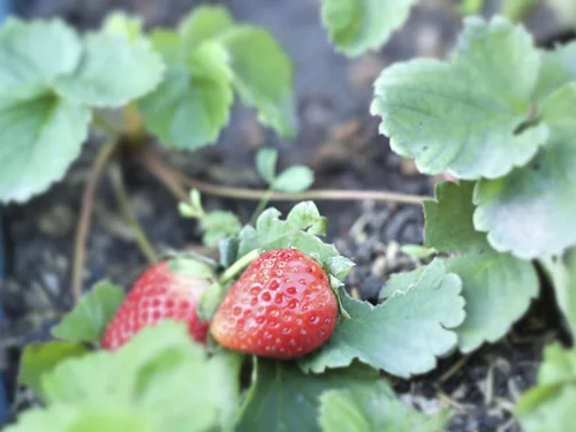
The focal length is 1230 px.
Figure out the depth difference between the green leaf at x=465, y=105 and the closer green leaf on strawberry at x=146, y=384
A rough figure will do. 0.07 m
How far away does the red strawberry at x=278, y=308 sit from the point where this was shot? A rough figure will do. 0.33 m
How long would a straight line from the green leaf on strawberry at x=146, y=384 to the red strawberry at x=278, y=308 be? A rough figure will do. 0.05 m
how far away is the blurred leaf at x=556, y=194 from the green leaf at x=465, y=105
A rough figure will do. 0.04 m
